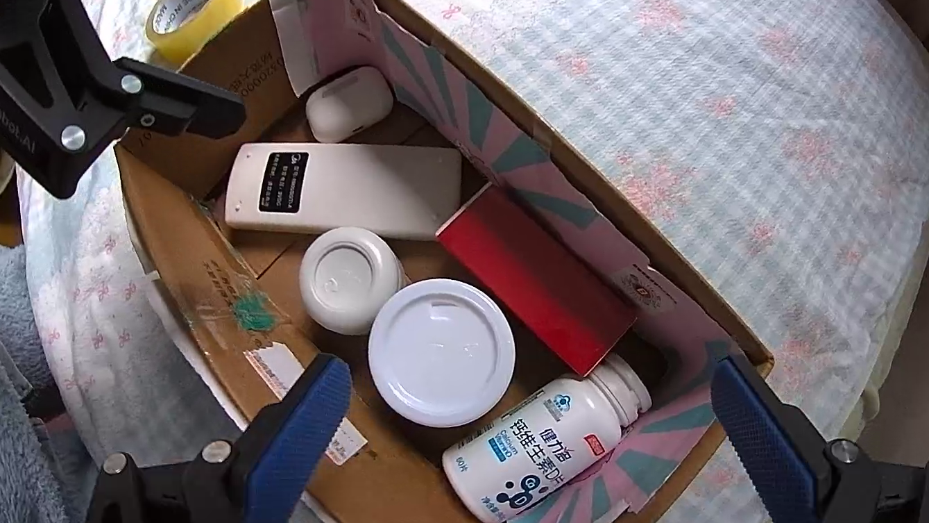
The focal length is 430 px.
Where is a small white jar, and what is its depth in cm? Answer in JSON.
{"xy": [347, 281], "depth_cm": 19.7}
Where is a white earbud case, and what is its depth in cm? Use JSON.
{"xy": [347, 104], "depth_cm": 24.8}
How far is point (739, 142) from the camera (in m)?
0.28
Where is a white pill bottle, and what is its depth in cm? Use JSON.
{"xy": [542, 451], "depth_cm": 18.1}
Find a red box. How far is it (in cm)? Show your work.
Location: (535, 285)
Opposite edges: (461, 209), (613, 347)
Size in pixels = sqrt((613 - 461)^2 + (347 - 209)^2) = 205 px
True size: about 10.3 cm
Depth = focal length * true size / size in pixels = 430 * 10.3 / 205 = 21.6 cm
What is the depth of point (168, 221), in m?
0.17
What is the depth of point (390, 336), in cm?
18.6
